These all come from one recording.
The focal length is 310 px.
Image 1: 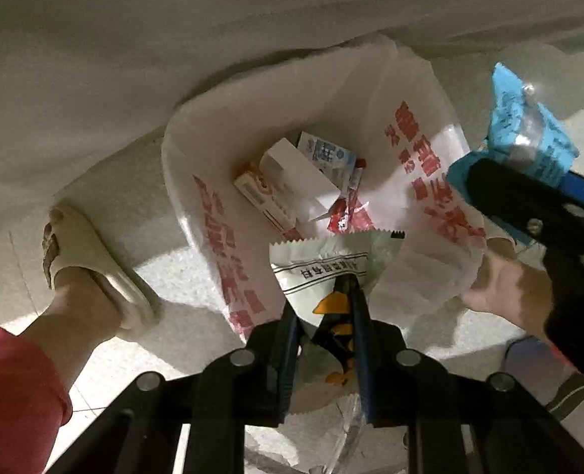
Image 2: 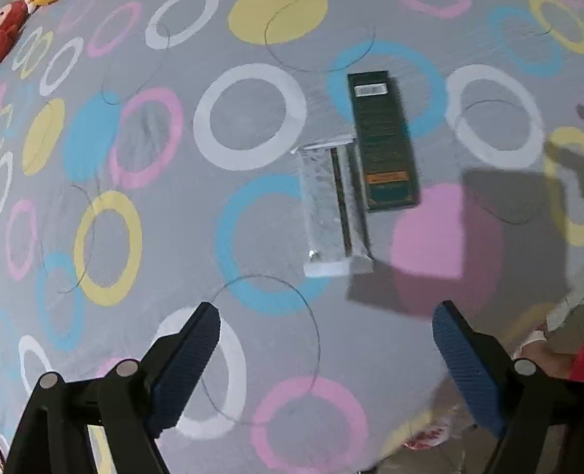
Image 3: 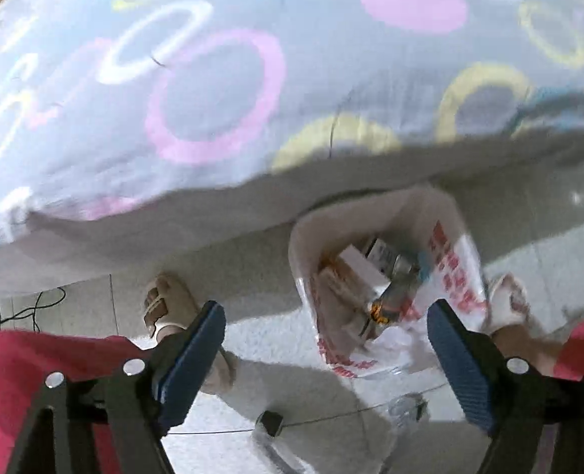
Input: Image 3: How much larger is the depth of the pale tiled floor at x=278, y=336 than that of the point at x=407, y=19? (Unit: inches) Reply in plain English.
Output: Roughly 15.7 in farther from the camera.
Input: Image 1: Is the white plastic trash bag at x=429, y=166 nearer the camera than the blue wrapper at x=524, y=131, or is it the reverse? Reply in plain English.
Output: The blue wrapper, I think.
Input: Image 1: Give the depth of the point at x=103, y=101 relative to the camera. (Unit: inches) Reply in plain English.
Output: Estimated at 5.0 in.
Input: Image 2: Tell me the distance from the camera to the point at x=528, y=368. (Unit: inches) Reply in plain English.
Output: Approximately 2.4 in.
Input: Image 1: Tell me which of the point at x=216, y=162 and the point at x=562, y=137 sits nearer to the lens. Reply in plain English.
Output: The closer one is the point at x=562, y=137.
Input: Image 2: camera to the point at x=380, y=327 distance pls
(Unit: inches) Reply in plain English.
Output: The camera is 8.4 in from the point at x=380, y=327.
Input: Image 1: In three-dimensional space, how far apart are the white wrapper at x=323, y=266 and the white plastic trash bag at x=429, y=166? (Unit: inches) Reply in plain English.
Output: Roughly 8.3 in in a straight line.
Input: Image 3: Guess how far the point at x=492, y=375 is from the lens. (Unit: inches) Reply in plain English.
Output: That's 2.4 in.
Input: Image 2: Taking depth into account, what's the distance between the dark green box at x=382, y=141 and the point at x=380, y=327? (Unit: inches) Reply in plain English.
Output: Approximately 5.5 in.
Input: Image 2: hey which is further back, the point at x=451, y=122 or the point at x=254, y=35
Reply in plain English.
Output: The point at x=254, y=35 is farther.
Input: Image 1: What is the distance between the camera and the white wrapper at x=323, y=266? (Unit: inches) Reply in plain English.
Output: Depth: 4.5 in.
